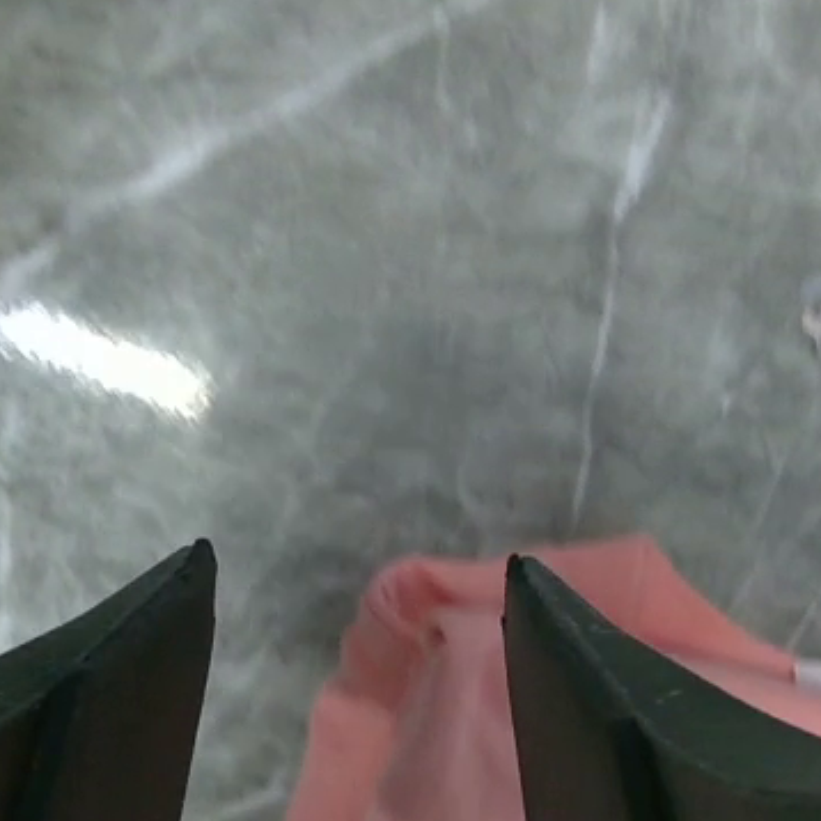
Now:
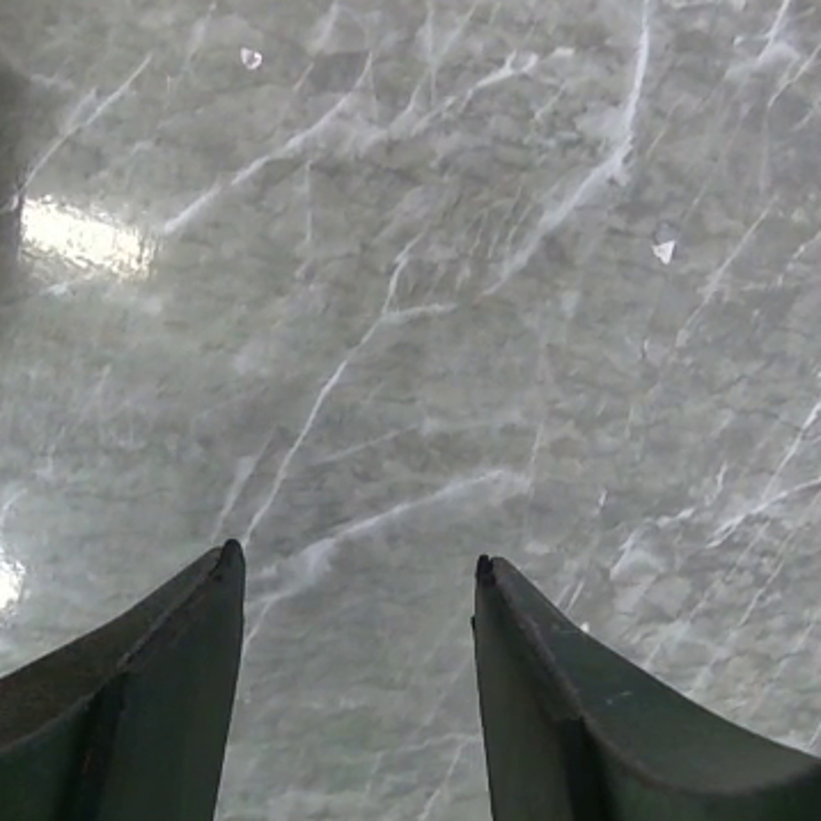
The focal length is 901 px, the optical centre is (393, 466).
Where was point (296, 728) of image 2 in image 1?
out of view
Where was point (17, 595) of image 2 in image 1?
out of view
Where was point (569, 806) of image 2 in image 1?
on the gripper
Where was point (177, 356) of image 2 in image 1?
out of view
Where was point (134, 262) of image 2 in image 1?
out of view
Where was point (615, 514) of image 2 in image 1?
out of view
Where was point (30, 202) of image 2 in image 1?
out of view
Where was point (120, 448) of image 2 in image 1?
out of view
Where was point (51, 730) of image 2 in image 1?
on the gripper
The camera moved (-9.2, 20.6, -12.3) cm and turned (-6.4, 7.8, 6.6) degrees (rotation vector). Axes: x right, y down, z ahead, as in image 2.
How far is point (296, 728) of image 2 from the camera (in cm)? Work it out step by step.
In image 1: out of view, so can't triangulate
Depth: about 35.1 cm
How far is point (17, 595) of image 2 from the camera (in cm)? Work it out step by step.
In image 1: out of view, so can't triangulate
Depth: about 31.5 cm
